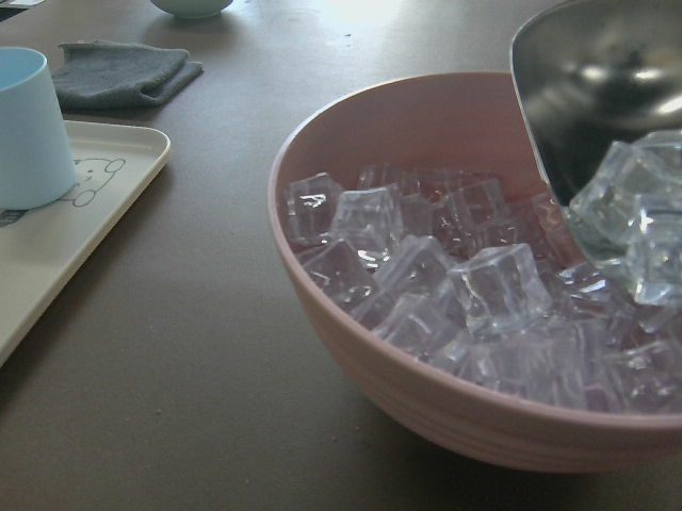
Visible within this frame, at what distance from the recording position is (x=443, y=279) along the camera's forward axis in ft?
0.579

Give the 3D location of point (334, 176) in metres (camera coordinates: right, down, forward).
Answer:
(-0.004, -0.039, 0.234)

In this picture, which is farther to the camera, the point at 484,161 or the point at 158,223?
the point at 158,223

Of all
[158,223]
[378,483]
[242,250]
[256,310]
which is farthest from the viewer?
[158,223]

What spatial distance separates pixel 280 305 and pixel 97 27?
52.9cm

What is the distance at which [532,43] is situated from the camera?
0.200 meters

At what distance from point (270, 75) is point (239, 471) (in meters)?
0.398

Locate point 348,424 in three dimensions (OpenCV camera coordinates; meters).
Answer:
(0.003, 0.073, 0.217)

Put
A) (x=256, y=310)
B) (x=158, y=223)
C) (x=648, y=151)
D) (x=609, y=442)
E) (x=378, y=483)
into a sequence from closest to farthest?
(x=609, y=442) < (x=648, y=151) < (x=378, y=483) < (x=256, y=310) < (x=158, y=223)

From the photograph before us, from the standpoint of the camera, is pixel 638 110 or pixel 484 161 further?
pixel 484 161

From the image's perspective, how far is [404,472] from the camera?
0.661 feet

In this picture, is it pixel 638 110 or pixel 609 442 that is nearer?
pixel 609 442

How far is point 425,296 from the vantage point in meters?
0.170

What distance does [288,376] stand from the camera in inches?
9.28

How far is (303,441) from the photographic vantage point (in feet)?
0.695

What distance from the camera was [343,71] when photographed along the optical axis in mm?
496

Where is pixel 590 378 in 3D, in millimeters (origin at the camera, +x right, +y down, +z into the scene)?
(75, 36, 149)

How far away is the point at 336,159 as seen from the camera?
0.772ft

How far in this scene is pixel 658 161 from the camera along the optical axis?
0.143 meters

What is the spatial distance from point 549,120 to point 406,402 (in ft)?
0.420

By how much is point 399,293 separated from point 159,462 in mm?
123

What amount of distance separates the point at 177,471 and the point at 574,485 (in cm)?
16.0

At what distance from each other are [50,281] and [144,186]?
0.301 ft
